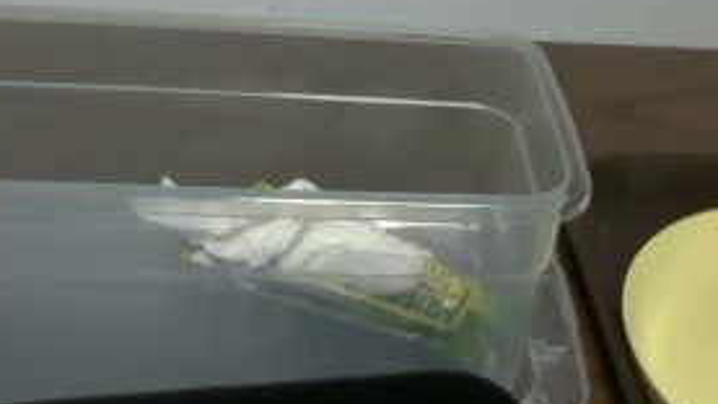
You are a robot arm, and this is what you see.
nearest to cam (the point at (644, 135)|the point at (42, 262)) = point at (42, 262)
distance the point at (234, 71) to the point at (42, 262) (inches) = 5
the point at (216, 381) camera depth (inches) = 12
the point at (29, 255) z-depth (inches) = 11
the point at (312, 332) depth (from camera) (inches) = 11
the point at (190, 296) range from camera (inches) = 11
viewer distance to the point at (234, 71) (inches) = 14
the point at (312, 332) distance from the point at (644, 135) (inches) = 11
